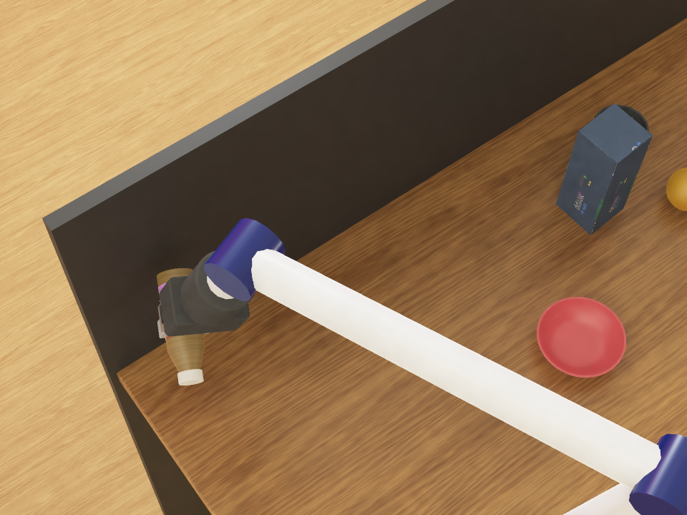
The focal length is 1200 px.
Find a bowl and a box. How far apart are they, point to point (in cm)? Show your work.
Bowl: pixel (581, 337), depth ≈ 166.5 cm
Box: pixel (602, 168), depth ≈ 161.9 cm
Gap across the image ≈ 23.2 cm
Depth gap = 166.5 - 161.9 = 4.6 cm
Distance = √(gap across the image² + depth gap²) = √(23.2² + 4.6²) = 23.7 cm
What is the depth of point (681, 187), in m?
1.729
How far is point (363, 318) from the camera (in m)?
1.134
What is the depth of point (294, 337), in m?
1.665
